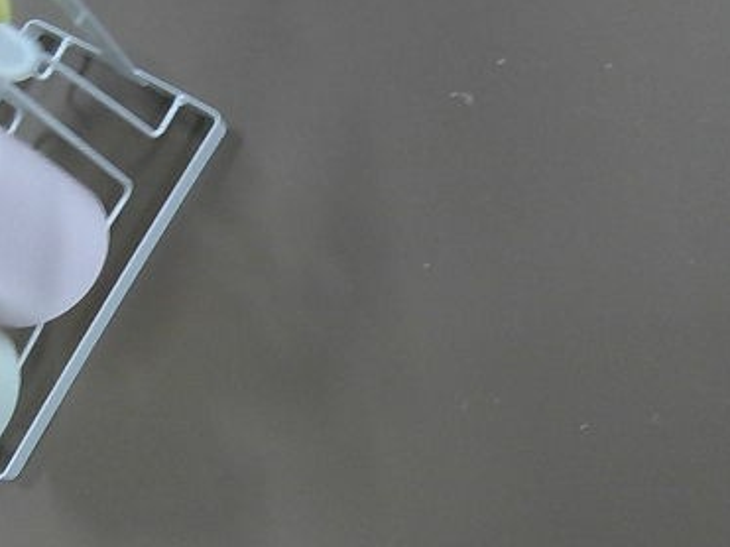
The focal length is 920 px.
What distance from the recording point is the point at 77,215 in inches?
14.99

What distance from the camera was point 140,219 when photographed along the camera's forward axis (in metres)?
0.49

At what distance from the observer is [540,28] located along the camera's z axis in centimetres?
49.2

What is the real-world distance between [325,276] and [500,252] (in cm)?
8.8

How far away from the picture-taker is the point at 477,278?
0.46 meters

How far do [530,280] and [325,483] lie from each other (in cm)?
14.2

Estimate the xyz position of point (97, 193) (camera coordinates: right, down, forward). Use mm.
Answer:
(-146, -44, 493)

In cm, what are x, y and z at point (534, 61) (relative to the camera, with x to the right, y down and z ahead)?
(8.6, -10.7, 48.8)

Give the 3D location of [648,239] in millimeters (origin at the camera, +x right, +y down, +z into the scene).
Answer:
(136, -16, 460)

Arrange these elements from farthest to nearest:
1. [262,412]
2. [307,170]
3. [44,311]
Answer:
[307,170] → [262,412] → [44,311]

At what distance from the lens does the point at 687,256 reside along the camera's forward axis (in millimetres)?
456

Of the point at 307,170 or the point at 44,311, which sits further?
the point at 307,170

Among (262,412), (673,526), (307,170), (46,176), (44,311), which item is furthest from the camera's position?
(307,170)

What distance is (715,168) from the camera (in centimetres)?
46.6

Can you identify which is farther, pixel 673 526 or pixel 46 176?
pixel 673 526

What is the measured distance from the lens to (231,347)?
0.47m

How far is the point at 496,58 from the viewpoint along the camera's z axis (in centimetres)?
49.1

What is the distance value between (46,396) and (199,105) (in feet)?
0.57

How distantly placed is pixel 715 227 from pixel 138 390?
29.6 centimetres

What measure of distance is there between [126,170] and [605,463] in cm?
28.9

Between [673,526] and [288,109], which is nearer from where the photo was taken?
[673,526]

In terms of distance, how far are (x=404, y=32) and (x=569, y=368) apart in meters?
0.20

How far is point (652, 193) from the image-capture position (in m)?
0.47
